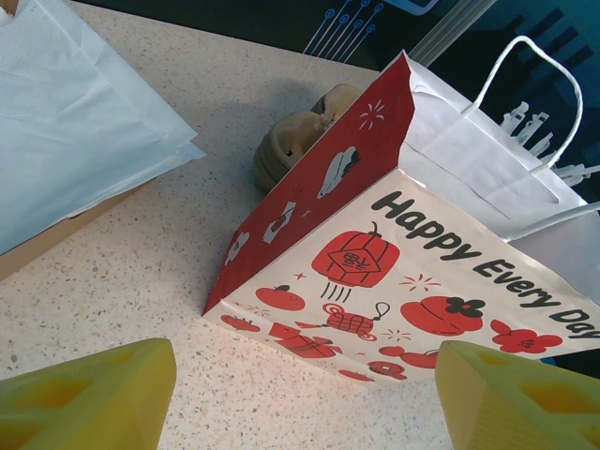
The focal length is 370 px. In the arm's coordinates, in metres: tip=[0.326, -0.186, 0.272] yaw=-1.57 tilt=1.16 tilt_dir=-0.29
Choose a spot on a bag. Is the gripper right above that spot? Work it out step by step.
Bag: pixel (371, 271)
Where the gripper would land: (117, 431)
Error right in the image ≈ 0.093 m
Error up in the image ≈ 0.081 m
Image right, in the arm's axes = (cos(yaw), sin(yaw)) = (cos(-1.57), sin(-1.57)) = (0.001, -1.000)
Image up, in the arm's axes = (-sin(yaw), cos(yaw)) = (1.000, 0.001)
Move = error right × image right + error up × image up = 0.093 × (0.001, -1.000) + 0.081 × (1.000, 0.001) = (0.081, -0.093) m
New position = tip + move = (0.326, -0.186) + (0.081, -0.093) = (0.407, -0.279) m
Distance to move = √(0.081² + (-0.093)²) = 0.123 m
Lined up (within 0.02 m)? 0.123 ≥ 0.02, so no
